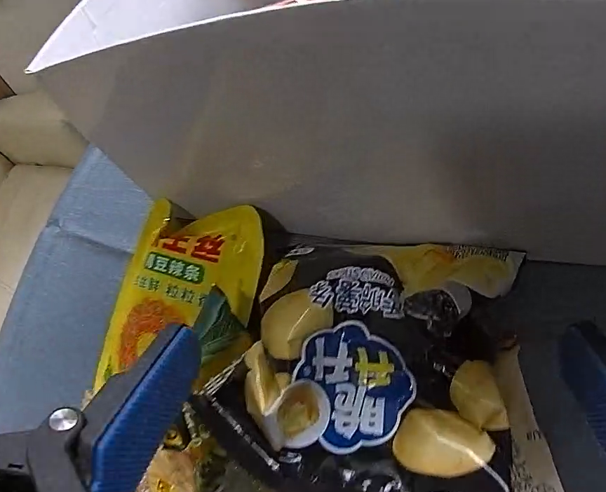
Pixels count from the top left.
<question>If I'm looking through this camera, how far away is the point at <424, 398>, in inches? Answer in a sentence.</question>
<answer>The depth is 4.4 in.</answer>
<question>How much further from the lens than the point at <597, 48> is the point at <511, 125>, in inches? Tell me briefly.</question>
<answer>About 1.2 in.</answer>
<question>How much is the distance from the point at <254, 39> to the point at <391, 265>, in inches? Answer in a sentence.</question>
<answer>I'd say 3.1 in.</answer>
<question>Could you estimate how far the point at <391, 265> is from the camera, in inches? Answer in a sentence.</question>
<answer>Its depth is about 5.3 in.</answer>
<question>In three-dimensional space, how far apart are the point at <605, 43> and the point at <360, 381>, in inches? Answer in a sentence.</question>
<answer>I'd say 4.2 in.</answer>
